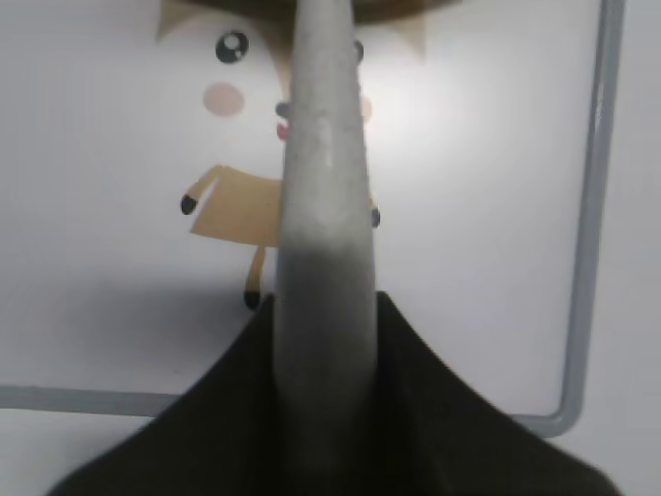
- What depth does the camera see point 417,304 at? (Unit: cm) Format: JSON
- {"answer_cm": 17.8}
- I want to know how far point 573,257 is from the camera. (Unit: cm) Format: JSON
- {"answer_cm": 17.7}
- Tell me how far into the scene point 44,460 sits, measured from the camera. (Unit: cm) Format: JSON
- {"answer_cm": 18.9}
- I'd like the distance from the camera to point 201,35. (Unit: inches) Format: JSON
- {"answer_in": 6.8}
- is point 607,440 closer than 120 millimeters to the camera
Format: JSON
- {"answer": false}
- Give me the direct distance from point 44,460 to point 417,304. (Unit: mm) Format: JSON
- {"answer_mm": 149}
